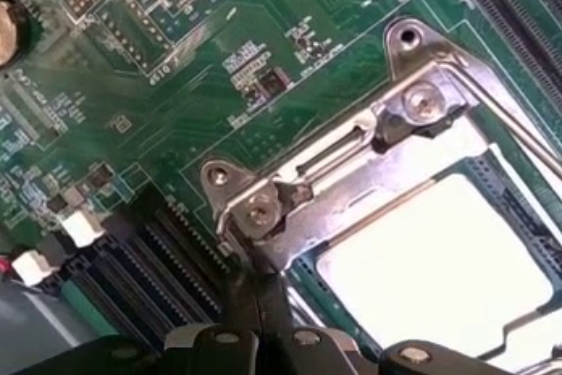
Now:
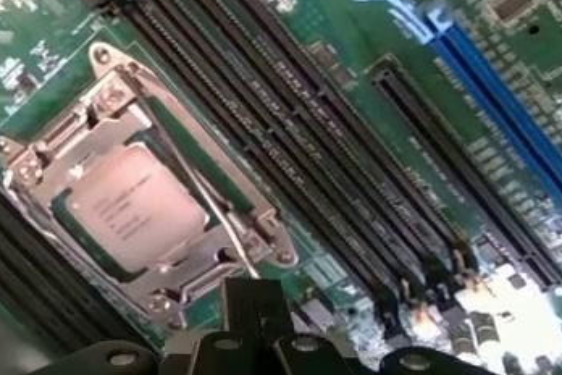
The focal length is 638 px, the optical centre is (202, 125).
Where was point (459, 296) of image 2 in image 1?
out of view
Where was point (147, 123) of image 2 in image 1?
[480, 146]
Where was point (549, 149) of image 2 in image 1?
out of view
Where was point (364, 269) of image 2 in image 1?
out of view
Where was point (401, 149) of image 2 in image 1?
out of view
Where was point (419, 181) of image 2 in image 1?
out of view
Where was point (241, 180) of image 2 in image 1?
out of view
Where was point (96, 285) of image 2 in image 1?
out of view
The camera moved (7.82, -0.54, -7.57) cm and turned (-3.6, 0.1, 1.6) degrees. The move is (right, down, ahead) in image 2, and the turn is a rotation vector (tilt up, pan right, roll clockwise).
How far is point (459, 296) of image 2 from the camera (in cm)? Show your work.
Match in image 1: out of view, so can't triangulate
Estimated depth ≈ 20.3 cm
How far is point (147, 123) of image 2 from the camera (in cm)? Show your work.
Match in image 1: (480, 146)
Lens distortion: small
Corrected for the turn = (480, 146) rotated by (3.6, -0.1, -1.6) degrees = (479, 98)
Disparity in x = 479 - 147 = 332 px
Pixels from centre = 479 - 202 = 277 px
Depth = (focal length · move right - pixels from centre · move ahead) / disparity = (638 · 7.82 - 277 · (-7.57)) / 332 = (4989.16 - (-2096.89)) / 332 = 7086.05 / 332 = 21.3 cm
